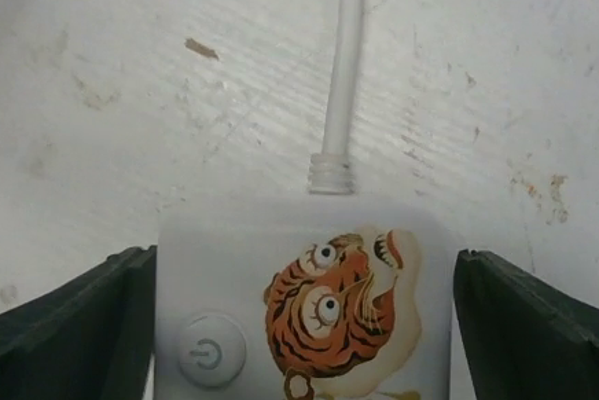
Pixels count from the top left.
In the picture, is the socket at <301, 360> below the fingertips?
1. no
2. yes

2.

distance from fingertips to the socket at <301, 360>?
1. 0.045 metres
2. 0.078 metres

1.

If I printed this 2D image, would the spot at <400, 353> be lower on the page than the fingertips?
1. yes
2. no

1.

